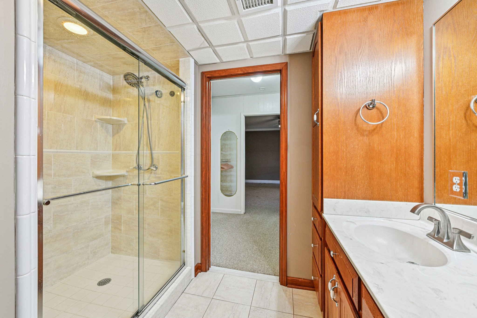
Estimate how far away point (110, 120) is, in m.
2.210
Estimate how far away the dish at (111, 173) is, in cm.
224.0
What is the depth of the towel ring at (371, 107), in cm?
114.9
